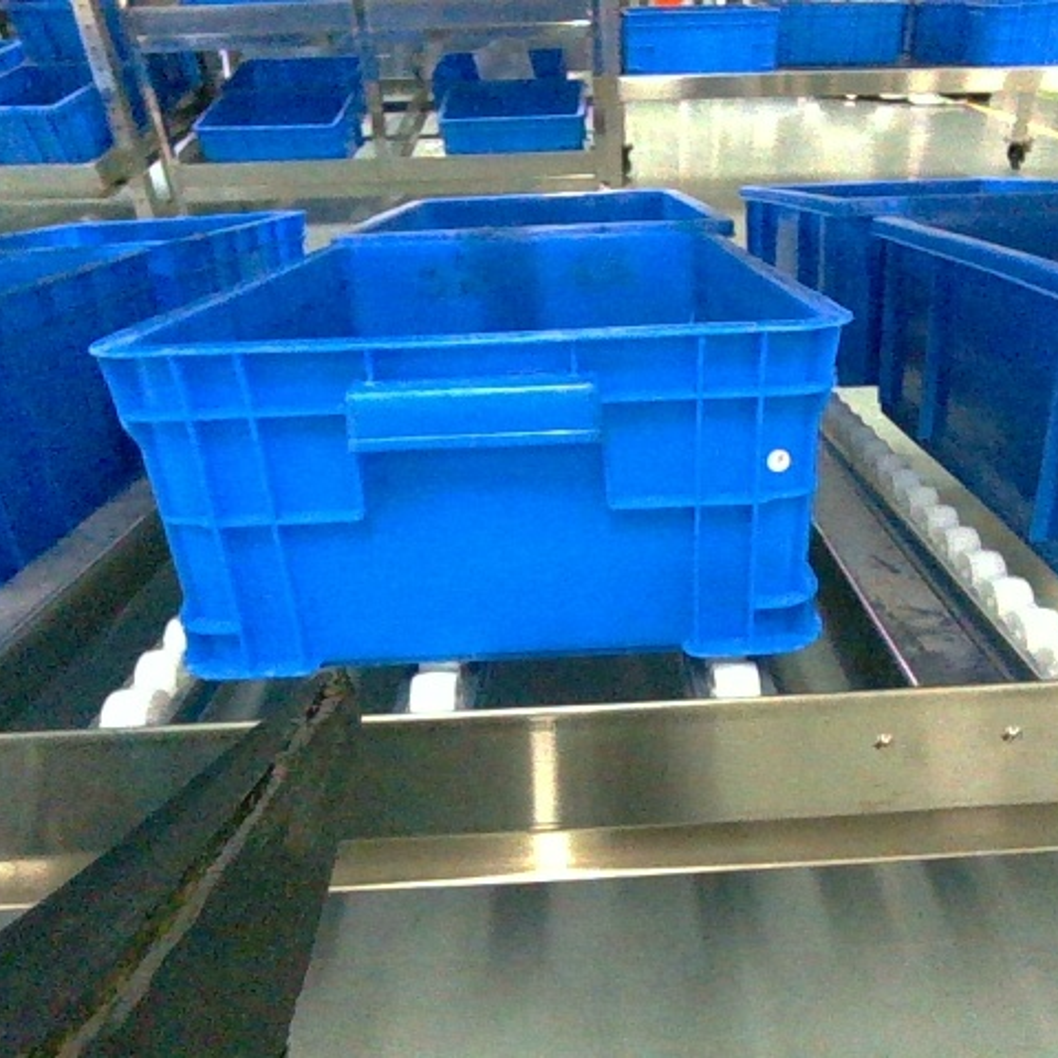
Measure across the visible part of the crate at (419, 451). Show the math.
Physical span: about 29.3 cm
Edges: (147, 464), (814, 433)
Span in the image = sqrt((814 - 147)^2 + (464 - 433)^2) = 668 px
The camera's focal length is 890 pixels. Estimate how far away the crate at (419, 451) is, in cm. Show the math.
Depth = focal length * physical span / span in the image = 890 * 29.3 / 668 = 39.0 cm
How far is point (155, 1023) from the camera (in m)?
0.063
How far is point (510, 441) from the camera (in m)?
0.365
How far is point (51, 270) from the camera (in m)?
0.806
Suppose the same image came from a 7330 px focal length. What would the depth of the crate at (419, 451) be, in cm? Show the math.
Depth = focal length * physical span / span in the image = 7330 * 29.3 / 668 = 321.5 cm
